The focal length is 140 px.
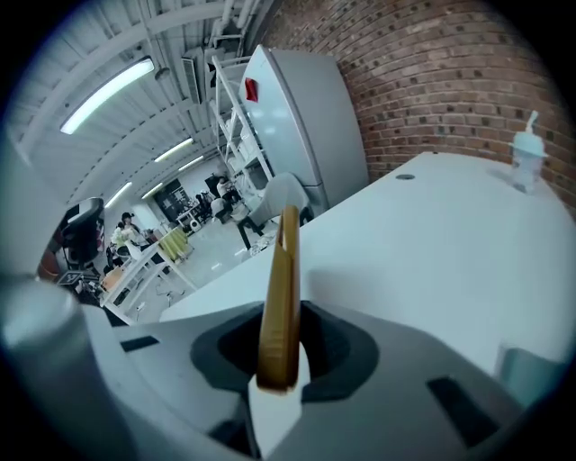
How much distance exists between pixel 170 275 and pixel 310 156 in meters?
3.34

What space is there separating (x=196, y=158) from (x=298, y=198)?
17.516 feet

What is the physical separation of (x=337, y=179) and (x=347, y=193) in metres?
0.15

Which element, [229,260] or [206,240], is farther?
[206,240]

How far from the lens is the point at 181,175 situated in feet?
13.18

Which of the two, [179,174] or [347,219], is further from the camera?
[179,174]

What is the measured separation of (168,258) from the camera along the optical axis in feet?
3.61

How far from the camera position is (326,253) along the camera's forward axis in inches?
8.79

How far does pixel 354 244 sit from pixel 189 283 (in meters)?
1.69

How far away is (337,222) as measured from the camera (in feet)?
0.91

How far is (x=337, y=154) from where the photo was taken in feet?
2.49

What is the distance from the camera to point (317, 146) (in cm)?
67.4

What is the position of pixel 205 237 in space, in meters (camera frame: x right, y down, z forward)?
(-2.237, 0.116, 3.355)

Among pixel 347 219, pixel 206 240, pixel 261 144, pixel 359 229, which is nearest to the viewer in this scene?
pixel 359 229

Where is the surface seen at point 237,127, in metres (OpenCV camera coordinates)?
(-0.579, -1.202, 1.263)

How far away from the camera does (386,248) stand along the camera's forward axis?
178 millimetres

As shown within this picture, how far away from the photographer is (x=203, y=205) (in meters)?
4.58
